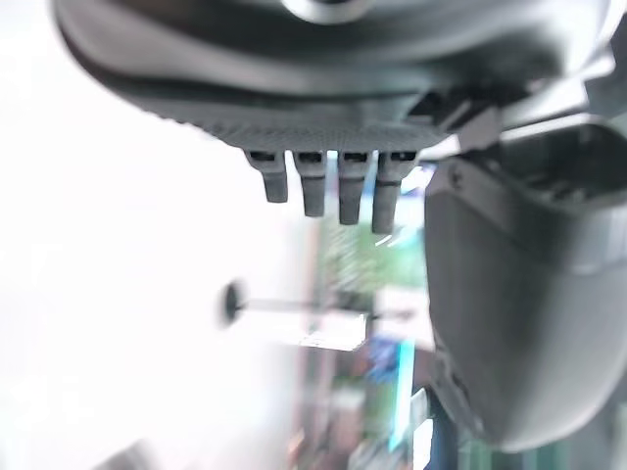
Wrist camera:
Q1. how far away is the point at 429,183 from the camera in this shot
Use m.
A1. 0.083 metres

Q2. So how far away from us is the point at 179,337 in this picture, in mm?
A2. 1106 millimetres

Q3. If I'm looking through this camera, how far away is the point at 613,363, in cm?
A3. 7.0 centimetres

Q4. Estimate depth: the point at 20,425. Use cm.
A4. 63.1 centimetres

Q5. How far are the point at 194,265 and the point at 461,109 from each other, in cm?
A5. 121.7 centimetres

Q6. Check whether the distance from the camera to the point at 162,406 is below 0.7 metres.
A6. no

